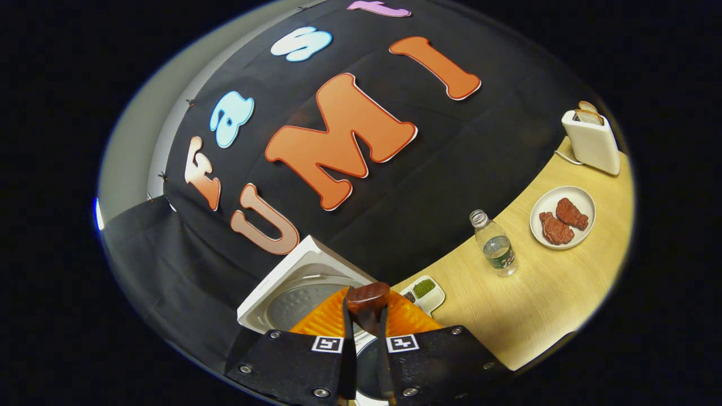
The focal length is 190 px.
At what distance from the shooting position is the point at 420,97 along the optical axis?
1.264 ft

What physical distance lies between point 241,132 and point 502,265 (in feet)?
2.777

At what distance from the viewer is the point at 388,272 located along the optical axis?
642 millimetres

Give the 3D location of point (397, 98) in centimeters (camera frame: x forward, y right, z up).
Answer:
(39.4, 9.2, 32.6)

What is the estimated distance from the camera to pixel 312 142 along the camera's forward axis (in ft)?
1.513

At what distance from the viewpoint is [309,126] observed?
444 mm

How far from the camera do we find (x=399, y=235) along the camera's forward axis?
0.566 m

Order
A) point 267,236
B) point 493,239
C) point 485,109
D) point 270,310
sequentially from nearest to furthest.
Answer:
1. point 270,310
2. point 493,239
3. point 485,109
4. point 267,236

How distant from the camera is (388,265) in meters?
0.626

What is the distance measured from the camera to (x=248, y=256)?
0.712 m

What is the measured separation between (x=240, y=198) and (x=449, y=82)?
83.2 cm

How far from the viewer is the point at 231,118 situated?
1.459 feet

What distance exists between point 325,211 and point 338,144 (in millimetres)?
232

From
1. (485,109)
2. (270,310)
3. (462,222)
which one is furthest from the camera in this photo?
(462,222)

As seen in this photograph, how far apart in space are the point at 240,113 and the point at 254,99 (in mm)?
78

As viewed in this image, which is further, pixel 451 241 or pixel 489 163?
pixel 451 241

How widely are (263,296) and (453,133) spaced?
578mm

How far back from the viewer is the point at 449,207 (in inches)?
20.01

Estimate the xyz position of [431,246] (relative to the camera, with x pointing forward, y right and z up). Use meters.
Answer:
(0.570, 0.234, -0.151)

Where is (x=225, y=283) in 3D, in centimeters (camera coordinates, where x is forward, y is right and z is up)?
(59.4, -65.2, -41.0)

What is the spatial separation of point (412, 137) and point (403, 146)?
4.1cm

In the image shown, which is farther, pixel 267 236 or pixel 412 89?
pixel 267 236

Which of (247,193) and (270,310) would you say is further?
(247,193)
